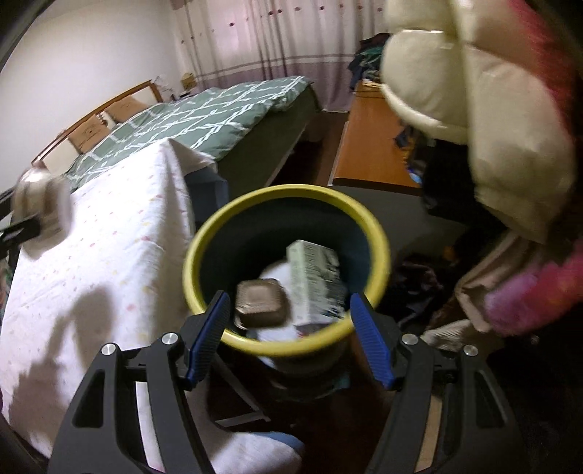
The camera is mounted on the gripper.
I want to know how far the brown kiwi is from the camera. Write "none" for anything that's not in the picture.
none
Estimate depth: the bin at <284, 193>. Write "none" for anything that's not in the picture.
I'd say 32.1 cm.
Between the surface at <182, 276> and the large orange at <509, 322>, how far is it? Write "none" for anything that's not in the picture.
none
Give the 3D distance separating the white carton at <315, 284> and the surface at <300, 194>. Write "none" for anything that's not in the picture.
It comes to 12.9 cm.
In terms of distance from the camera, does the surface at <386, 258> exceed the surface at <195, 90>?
No.
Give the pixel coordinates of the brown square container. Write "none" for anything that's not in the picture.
<261, 303>
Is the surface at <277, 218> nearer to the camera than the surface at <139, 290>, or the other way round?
That would be the surface at <139, 290>.
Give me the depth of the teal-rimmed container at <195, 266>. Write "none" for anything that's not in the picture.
none
